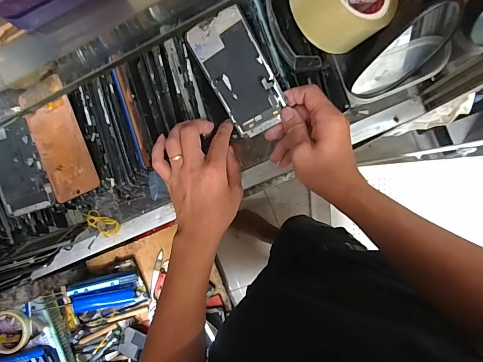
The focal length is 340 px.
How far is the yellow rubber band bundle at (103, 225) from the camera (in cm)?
55.2
